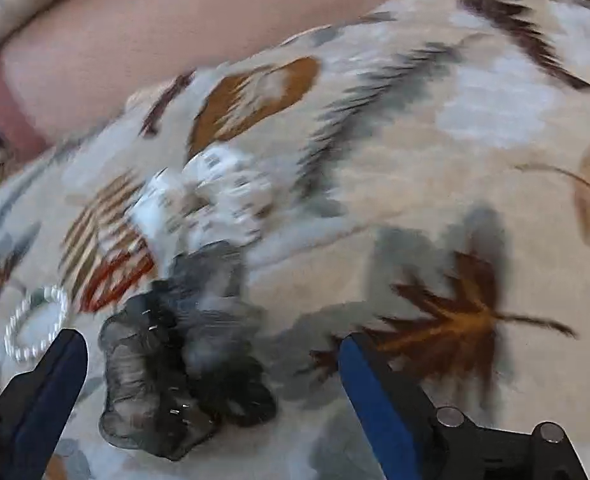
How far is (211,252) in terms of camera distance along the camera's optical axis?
16.6 cm

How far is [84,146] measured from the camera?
41.4cm

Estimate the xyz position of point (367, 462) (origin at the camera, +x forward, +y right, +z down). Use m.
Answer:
(0.150, 0.036, 0.096)

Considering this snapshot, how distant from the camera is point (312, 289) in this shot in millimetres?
213

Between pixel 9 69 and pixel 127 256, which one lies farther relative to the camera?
pixel 9 69

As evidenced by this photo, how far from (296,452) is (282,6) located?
0.467m

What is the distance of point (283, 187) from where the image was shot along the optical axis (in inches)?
10.50

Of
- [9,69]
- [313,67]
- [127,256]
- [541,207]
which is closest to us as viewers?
[541,207]

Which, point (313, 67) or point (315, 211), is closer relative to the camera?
point (315, 211)

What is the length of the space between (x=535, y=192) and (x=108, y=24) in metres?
0.494

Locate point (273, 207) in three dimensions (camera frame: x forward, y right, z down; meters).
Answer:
(0.257, -0.014, -0.021)

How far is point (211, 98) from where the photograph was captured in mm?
371

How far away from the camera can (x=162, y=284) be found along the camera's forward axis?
17.9 centimetres

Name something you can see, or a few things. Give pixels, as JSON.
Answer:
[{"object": "grey scrunchie", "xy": [181, 364]}]

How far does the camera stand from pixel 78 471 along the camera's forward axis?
17.2cm

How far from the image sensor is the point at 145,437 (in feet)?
0.487

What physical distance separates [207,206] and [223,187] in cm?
1.6

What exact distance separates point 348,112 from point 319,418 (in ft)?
0.731
